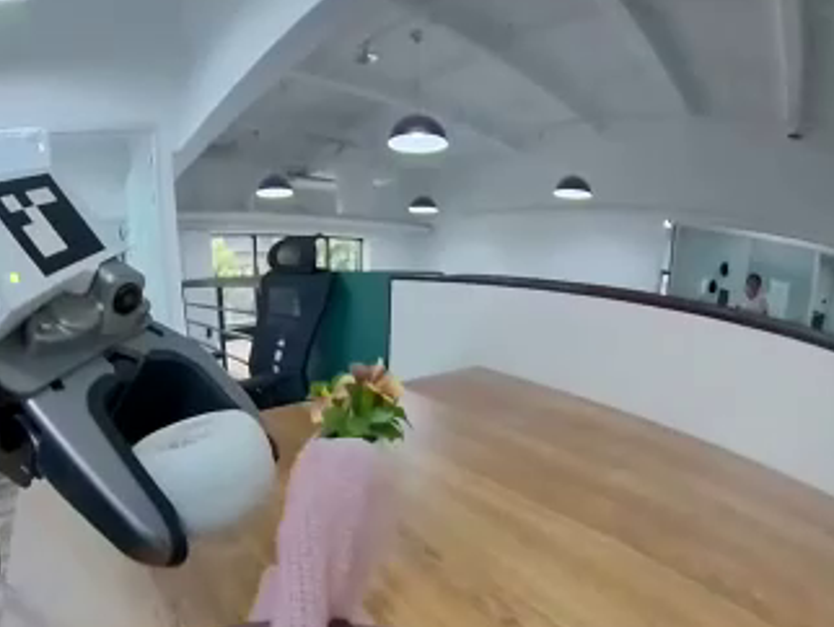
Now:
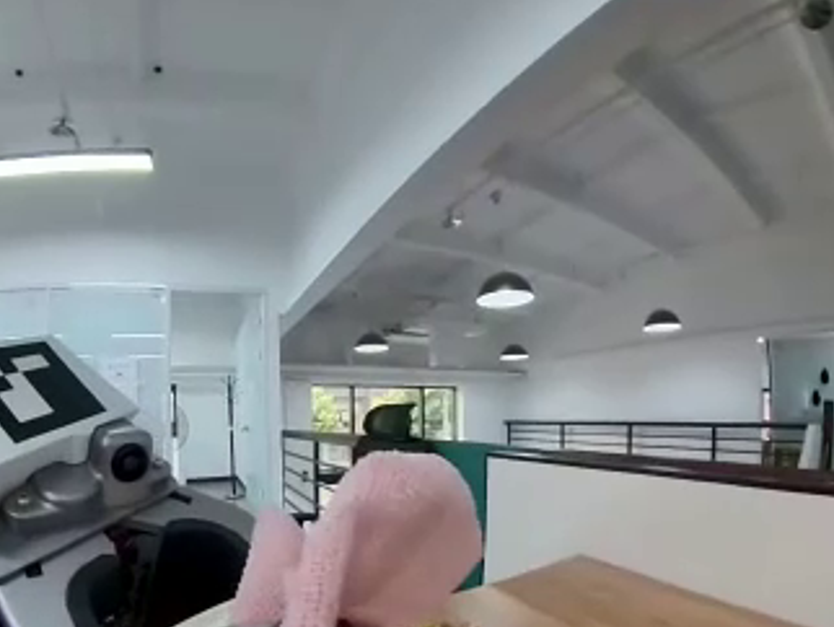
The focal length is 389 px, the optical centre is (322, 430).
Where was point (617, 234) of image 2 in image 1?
[540, 95]
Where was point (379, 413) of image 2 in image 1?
[282, 245]
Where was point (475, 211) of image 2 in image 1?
[392, 48]
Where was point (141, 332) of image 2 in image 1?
hidden
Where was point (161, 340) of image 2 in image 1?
hidden
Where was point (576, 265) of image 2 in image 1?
[493, 121]
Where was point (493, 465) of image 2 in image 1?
[397, 286]
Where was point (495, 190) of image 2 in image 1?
[417, 29]
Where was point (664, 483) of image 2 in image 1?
[556, 297]
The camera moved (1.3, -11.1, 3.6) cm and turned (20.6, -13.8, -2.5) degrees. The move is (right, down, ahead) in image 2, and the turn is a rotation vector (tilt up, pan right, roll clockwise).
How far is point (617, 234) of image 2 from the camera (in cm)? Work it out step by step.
Match in image 1: (540, 95)
Lens distortion: too large to triangulate
Estimated depth ≈ 400.4 cm
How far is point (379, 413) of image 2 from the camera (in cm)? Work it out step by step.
Match in image 1: (282, 245)
Lens distortion: too large to triangulate
Estimated depth ≈ 180.6 cm
